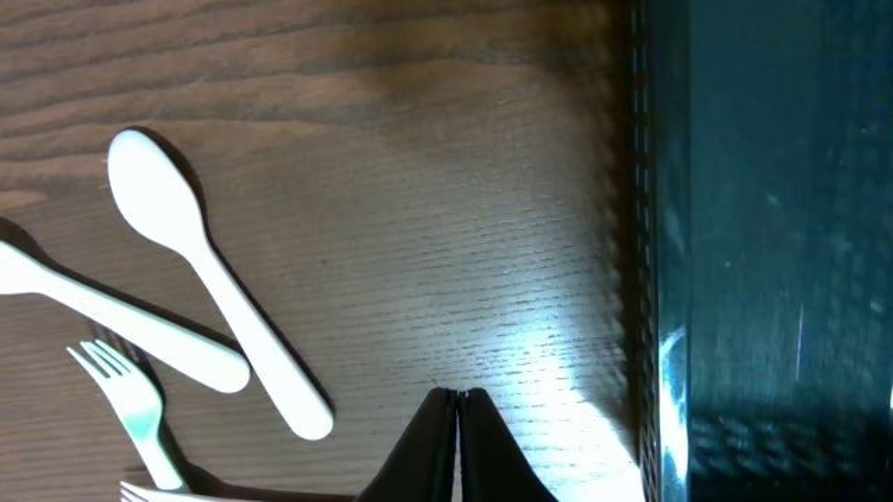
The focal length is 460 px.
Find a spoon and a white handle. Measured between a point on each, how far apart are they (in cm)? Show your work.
Spoon: at (156, 201), depth ≈ 19.0 cm
White handle: at (302, 406), depth ≈ 21.5 cm
Offset in the image plane ≈ 10.9 cm
Depth offset = 21.5 − 19.0 = 2.5 cm
Distance = √(offset in the image plane² + depth offset²) = √(10.9² + 2.5²) = 11.2 cm
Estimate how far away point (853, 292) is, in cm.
16.9
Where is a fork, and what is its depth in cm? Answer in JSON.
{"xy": [126, 384], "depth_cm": 21.8}
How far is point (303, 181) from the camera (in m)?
0.19
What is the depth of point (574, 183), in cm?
18.0
